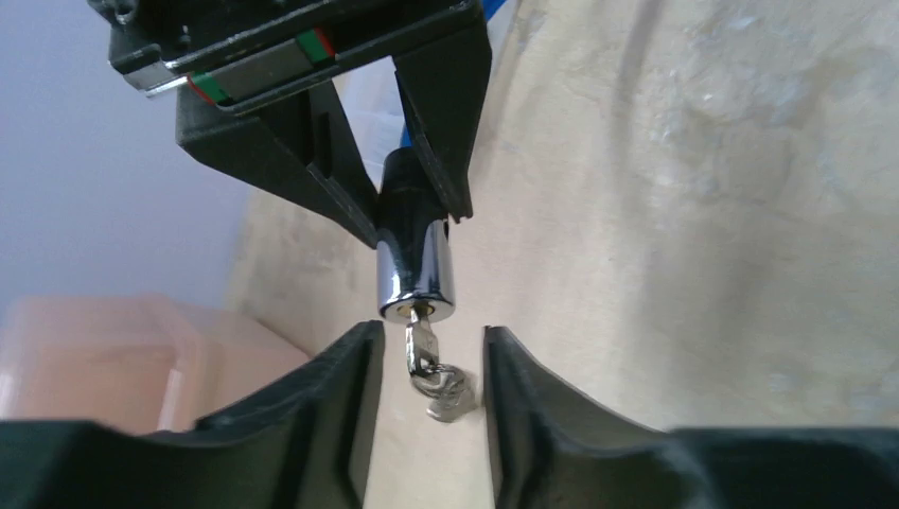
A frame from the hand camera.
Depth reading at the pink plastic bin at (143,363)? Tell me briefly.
The camera is 33.3 centimeters from the pink plastic bin at (143,363).
